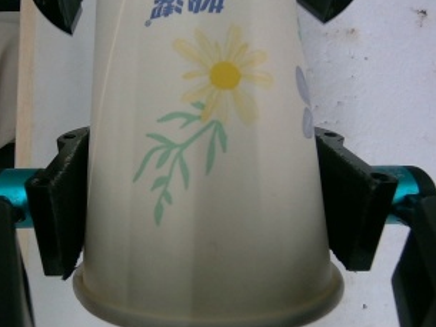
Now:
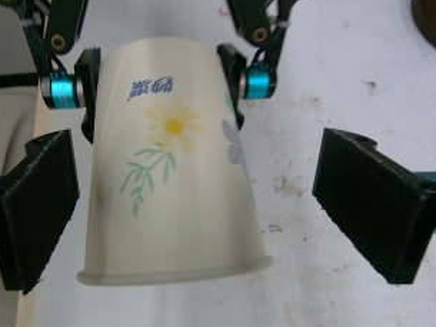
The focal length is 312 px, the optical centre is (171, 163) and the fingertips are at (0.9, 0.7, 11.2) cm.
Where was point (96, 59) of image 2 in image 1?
out of view
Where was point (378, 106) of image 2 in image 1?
[426, 40]
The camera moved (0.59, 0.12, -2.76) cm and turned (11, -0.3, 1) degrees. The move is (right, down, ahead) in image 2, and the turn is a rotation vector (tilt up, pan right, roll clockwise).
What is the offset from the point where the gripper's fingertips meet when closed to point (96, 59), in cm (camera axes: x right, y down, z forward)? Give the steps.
Match in image 1: out of view, so can't triangulate
Depth ≈ 14.5 cm
Right of the camera = (x − centre x) × depth / focal length = (96 − 171) × 14.5 / 312 = -3.5 cm
Down from the camera = (y − centre y) × depth / focal length = (59 − 163) × 14.5 / 312 = -4.8 cm
From the fingertips = (right, down, depth) − fingertips = (-3.5, -4.8, 14.5) − (0.9, 0.7, 11.2) = (-4.4, -5.5, 3.3) cm
Would closing now pinch that exact spot? no
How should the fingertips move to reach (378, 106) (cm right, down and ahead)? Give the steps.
Match in image 1: (426, 40)
Lens distortion: small
With the camera's turn undone = (426, 40) rotated by (-11, 0.3, -1) degrees = (413, 101)
Shift in x = 413 − 378 = 35 px
Pixels from centre = 413 − 171 = 242 px
Depth = (focal length × move right − pixels from centre × move ahead) / shift = (312 × 0.59 − 242 × (-2.76)) / 35 = (184.08 − (-667.92)) / 35 = 852 / 35 = 24.3 cm
Right of the camera ≈ 16.3 cm
Down from the camera ≈ -4.5 cm
From the fingertips = (right, down, depth) − fingertips = (16.3, -4.5, 24.3) − (0.9, 0.7, 11.2) = (15.4, -5.2, 13.1) cm
Would closing now pinch that exact spot? no
